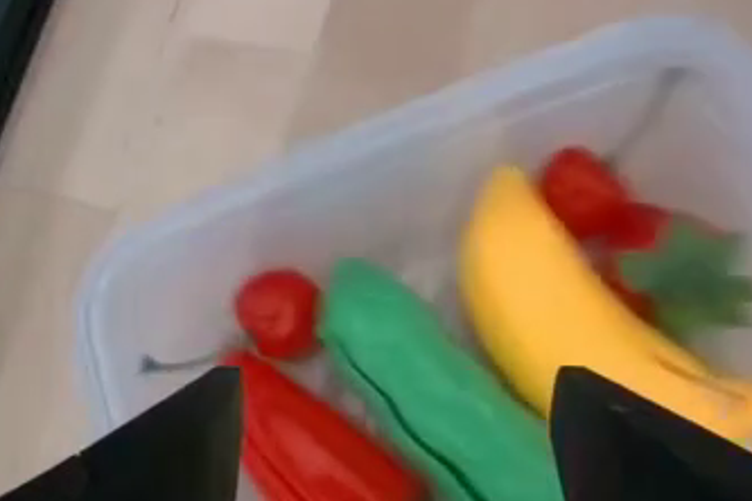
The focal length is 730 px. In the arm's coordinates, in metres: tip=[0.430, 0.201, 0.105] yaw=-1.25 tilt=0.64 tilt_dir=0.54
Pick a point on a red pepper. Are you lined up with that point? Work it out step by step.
Red pepper: pixel (337, 484)
Where the gripper would land if it went straight down: (429, 433)
Error right in the image ~ -0.023 m
Error up in the image ~ -0.012 m
Image right, in the arm's axes = (cos(yaw), sin(yaw)) = (cos(-1.25), sin(-1.25)) = (0.315, -0.949)
Image up, in the arm's axes = (-sin(yaw), cos(yaw)) = (0.949, 0.315)
Move = error right * image right + error up * image up = -0.023 * (0.315, -0.949) + (-0.012) * (0.949, 0.315) = (-0.019, 0.018) m
Goal = tip + move = (0.430, 0.201) + (-0.019, 0.018) = (0.411, 0.219) m
Length of the move = sqrt((-0.019)**2 + 0.018**2) = 0.026 m
Lined up (within 0.02 m)? 0.026 >= 0.02, so no
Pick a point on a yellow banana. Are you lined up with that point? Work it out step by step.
Yellow banana: pixel (552, 321)
Where the gripper would land if it went straight down: (429, 433)
Error right in the image ~ 0.031 m
Error up in the image ~ 0.027 m
Image right, in the arm's axes = (cos(yaw), sin(yaw)) = (cos(-1.25), sin(-1.25)) = (0.315, -0.949)
Image up, in the arm's axes = (-sin(yaw), cos(yaw)) = (0.949, 0.315)
Move = error right * image right + error up * image up = 0.031 * (0.315, -0.949) + 0.027 * (0.949, 0.315) = (0.035, -0.021) m
Goal = tip + move = (0.430, 0.201) + (0.035, -0.021) = (0.465, 0.180) m
Length of the move = sqrt(0.035**2 + (-0.021)**2) = 0.041 m
Lined up (within 0.02 m)? 0.041 >= 0.02, so no
